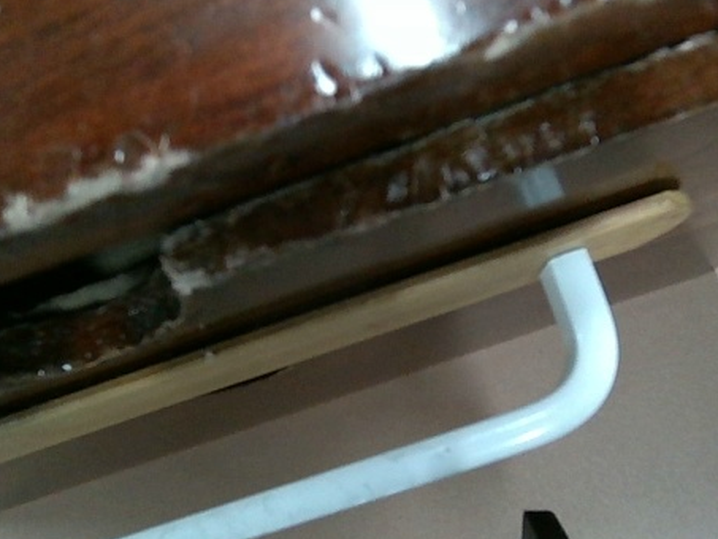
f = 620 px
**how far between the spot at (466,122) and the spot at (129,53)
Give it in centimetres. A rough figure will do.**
approx. 4 centimetres

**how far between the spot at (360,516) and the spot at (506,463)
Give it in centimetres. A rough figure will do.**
approx. 7 centimetres

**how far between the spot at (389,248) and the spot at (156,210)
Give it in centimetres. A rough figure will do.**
approx. 3 centimetres

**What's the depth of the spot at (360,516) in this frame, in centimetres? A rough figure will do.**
approx. 25 centimetres

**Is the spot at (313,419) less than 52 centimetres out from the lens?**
yep

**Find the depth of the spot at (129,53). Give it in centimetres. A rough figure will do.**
approx. 7 centimetres

